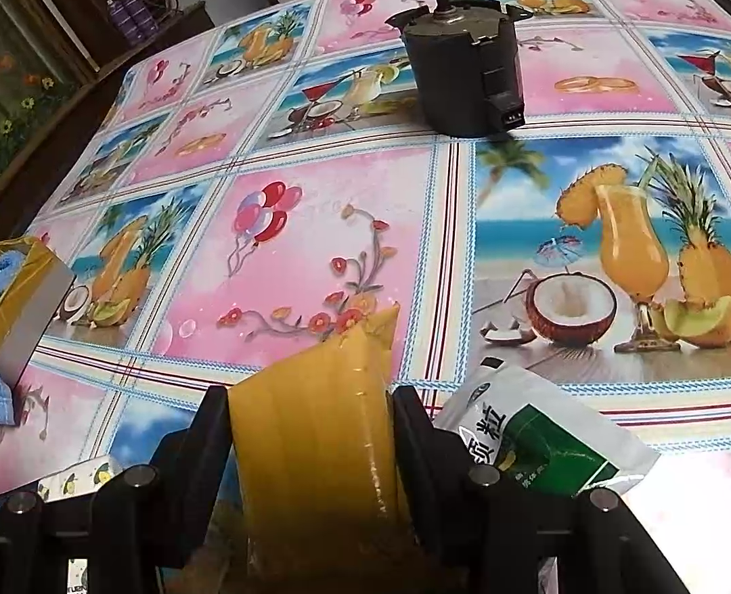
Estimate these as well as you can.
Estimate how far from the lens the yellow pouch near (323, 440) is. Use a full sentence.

Seen from the camera, the yellow pouch near (323, 440) lies at a depth of 0.094m.

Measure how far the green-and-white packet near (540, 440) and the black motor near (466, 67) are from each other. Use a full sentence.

Measured in 3D, the distance from the green-and-white packet near (540, 440) to the black motor near (466, 67) is 0.155m.

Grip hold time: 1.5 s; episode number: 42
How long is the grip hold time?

The grip hold time is 1.5 s.

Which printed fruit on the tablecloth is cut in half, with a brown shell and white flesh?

A coconut

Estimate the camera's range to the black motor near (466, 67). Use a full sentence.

From the look of it, the black motor near (466, 67) is 0.166m from the camera.

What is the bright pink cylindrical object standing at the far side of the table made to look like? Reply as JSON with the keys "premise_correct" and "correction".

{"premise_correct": false, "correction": "The cylindrical object standing at the far side of the table is black, not pink."}

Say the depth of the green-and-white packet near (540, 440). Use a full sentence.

The green-and-white packet near (540, 440) appears at a camera distance of 0.097m.

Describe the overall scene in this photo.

A gripper with dark fingers holds a yellow package above a table covered in a colorful cloth printed with tropical drinks, fruit, balloons and flowers. A green-and-white packet lies to the right of the gripper, and a black cylindrical object stands farther back. Part of an open box with yellow on it shows at the left edge.

